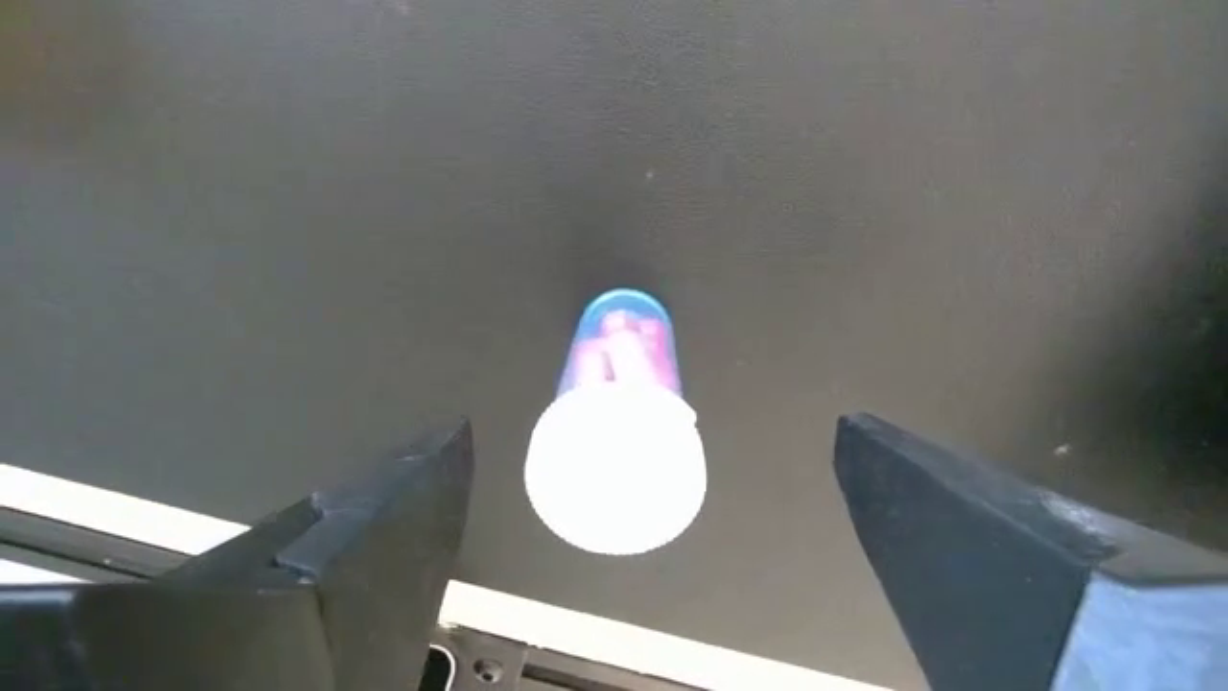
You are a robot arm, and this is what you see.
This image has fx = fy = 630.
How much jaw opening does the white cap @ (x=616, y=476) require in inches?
From the image, the width of the white cap @ (x=616, y=476) is estimated at 0.9 inches.
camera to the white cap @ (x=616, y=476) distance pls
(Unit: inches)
In camera coordinates, the white cap @ (x=616, y=476) has a depth of 3.3 inches.
